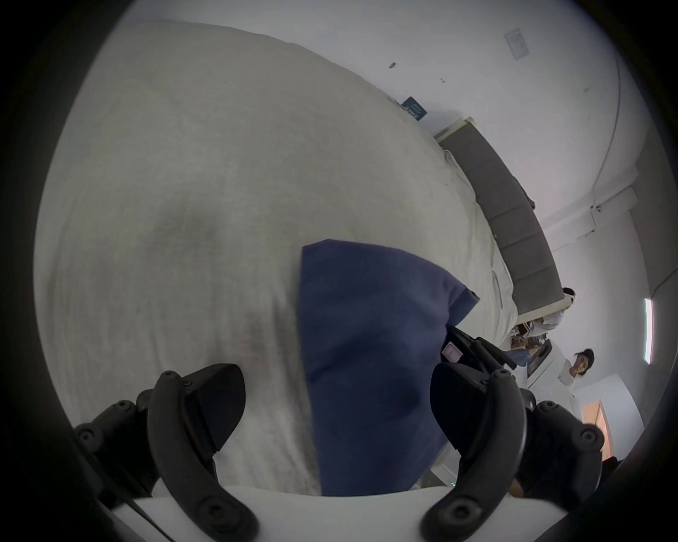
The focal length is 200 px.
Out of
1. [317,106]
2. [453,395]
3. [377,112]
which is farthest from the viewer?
[377,112]

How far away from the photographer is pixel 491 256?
69.9 cm

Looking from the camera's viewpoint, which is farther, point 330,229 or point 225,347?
point 330,229

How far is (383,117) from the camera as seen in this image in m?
0.432

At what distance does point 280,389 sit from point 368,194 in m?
0.210

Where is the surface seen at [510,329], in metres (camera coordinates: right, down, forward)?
(0.738, 0.251, 0.635)

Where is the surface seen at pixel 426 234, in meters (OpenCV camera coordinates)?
(0.137, -0.060, 0.296)

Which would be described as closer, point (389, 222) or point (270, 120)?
point (270, 120)

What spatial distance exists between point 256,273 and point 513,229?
1.066m

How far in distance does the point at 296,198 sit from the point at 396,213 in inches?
5.84

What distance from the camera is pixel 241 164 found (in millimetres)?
124

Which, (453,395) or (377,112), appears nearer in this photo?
(453,395)

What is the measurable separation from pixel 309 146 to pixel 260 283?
155mm

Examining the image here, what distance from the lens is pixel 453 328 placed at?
19.5 centimetres

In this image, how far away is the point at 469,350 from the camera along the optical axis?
0.166m

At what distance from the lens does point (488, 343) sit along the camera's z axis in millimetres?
172

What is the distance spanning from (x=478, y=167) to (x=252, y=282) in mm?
1219

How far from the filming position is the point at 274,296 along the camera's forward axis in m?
0.114

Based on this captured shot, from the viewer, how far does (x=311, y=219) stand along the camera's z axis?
0.152 metres

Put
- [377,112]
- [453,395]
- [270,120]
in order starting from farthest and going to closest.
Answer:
[377,112], [270,120], [453,395]

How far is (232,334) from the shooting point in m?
0.092

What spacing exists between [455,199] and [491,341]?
46.4 centimetres

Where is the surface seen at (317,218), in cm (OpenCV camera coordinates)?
(-1.8, -4.3, 15.6)
